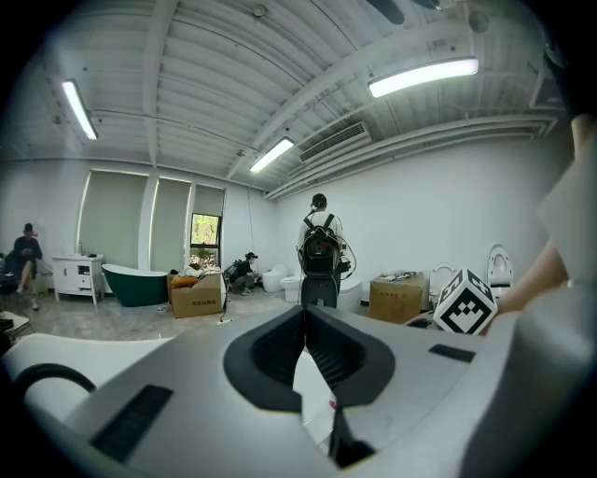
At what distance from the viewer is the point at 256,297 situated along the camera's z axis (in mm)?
2599

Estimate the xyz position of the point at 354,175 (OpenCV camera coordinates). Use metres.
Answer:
(0.994, -1.139, 2.376)

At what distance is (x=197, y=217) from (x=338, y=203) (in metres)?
3.060

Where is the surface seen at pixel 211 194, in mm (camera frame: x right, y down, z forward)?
(-2113, -1000, 2930)

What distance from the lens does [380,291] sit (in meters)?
1.333

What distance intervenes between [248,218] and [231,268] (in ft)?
4.339

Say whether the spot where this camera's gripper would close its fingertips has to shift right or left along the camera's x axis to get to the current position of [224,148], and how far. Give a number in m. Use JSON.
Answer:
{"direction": "left", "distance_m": 1.396}

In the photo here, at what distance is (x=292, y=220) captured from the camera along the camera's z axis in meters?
3.476

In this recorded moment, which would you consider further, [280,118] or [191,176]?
[191,176]

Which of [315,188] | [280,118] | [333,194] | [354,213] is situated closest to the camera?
[280,118]

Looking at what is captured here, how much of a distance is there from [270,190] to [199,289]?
111.61 inches

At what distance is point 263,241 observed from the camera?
3.650 metres

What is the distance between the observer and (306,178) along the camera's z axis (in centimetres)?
274.2

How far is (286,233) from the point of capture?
11.789ft

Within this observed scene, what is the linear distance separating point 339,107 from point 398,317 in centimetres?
255.5

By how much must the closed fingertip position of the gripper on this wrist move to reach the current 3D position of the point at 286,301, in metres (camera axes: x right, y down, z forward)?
(-0.268, 1.144, 2.371)

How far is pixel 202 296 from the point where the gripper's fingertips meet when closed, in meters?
2.261

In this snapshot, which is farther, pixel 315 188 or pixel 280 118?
pixel 315 188

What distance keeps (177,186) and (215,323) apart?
287.3 cm

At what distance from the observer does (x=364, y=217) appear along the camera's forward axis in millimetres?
2258

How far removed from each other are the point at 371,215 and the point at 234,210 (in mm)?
2999

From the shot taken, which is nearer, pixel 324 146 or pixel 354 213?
pixel 324 146

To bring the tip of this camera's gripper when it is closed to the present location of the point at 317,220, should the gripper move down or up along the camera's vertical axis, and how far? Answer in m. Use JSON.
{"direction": "up", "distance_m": 0.210}

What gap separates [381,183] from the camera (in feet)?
6.745

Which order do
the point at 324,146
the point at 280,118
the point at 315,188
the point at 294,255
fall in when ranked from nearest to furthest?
the point at 280,118
the point at 324,146
the point at 315,188
the point at 294,255

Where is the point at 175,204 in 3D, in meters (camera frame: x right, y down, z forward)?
(-2.665, -0.684, 2.388)

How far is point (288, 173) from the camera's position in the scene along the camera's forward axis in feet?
10.034
